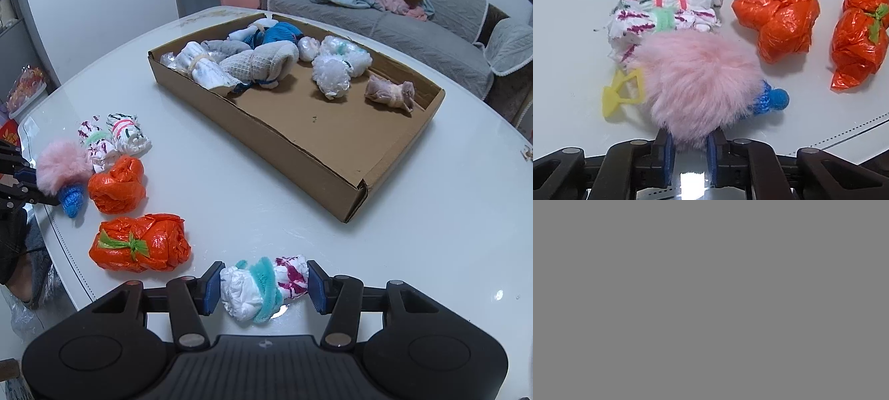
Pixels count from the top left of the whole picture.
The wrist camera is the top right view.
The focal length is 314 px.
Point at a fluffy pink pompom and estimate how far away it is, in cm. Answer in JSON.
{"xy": [698, 83], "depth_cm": 13.9}
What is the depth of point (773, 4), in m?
0.195
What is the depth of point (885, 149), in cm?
16.8
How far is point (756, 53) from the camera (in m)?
0.207
